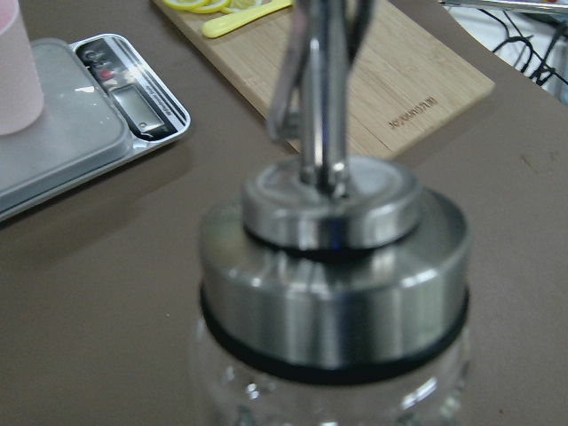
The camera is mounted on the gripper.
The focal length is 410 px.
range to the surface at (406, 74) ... 43.8 centimetres
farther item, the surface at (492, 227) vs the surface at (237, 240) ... The surface at (492, 227)
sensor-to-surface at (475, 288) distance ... 33.8 centimetres
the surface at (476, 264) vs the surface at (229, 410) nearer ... The surface at (229, 410)
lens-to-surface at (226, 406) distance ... 25.9 centimetres
